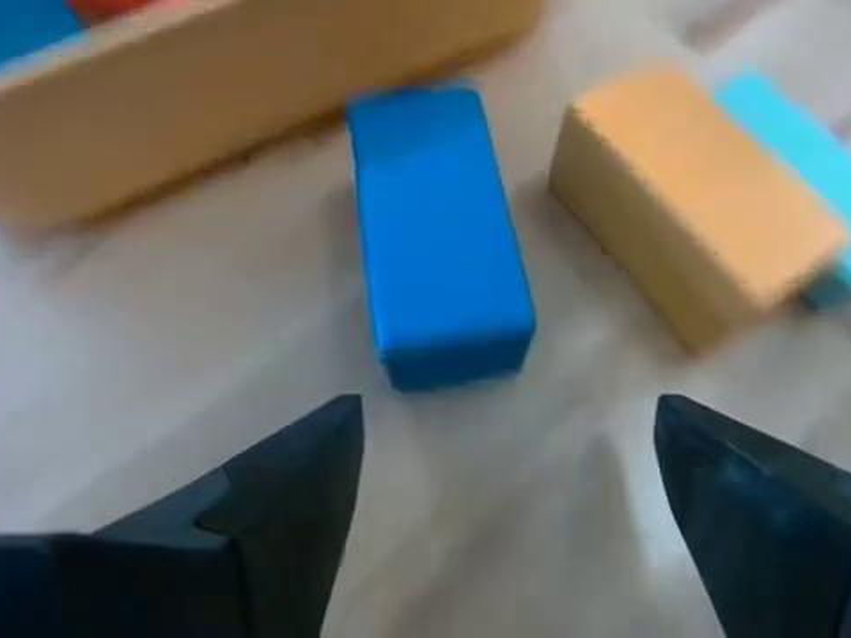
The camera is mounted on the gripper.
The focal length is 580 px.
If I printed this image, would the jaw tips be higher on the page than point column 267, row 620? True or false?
True.
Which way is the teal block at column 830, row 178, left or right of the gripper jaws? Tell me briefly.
Right for the teal block at column 830, row 178.
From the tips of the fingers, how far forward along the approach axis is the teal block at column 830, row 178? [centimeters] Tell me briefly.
The teal block at column 830, row 178 is 4.2 centimetres ahead.
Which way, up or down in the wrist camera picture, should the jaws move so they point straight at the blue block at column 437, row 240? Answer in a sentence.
Shift up, then it points at the blue block at column 437, row 240.
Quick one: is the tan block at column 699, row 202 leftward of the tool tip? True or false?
False
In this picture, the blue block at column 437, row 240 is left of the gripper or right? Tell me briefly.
That's left.
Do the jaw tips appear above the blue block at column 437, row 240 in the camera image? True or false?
False.
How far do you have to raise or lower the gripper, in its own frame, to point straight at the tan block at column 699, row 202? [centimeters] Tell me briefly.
You'd move 3.9 centimetres up.
